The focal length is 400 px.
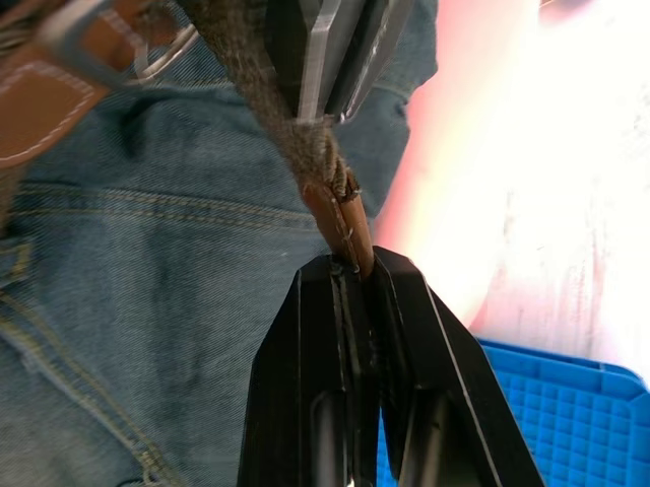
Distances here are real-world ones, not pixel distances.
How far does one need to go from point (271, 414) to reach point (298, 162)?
0.04 m

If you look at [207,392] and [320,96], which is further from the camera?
[207,392]

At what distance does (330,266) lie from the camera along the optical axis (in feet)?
0.26

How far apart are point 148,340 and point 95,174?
67mm

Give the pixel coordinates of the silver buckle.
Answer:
(76,24)

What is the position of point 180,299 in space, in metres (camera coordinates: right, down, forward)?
(-0.058, 0.024, 0.160)

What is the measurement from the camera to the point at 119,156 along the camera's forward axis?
0.467ft

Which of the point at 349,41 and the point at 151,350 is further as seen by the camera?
the point at 151,350

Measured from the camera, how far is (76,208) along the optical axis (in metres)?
0.14

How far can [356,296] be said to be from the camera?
0.243 feet

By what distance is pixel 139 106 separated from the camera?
0.15 m

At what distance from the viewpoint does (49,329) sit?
13.8cm

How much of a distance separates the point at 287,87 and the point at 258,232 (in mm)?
106

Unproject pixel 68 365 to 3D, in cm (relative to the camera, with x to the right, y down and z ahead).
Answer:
(-9.5, 4.6, 14.5)

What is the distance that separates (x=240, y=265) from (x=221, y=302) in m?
0.02

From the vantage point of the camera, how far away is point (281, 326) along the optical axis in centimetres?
6.8

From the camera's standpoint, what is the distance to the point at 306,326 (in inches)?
2.61
